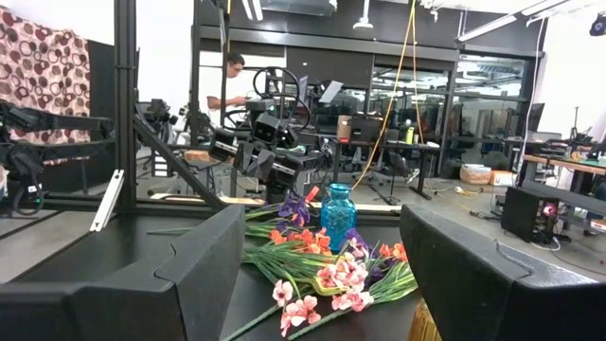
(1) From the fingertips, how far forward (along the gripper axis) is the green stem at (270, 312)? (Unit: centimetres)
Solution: ~21.5 cm.
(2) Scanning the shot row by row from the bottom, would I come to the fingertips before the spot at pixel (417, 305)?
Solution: No.
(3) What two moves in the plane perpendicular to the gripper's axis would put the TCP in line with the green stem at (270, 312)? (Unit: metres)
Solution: Left by 0.051 m, down by 0.264 m.
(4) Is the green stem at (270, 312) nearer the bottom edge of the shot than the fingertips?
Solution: Yes.
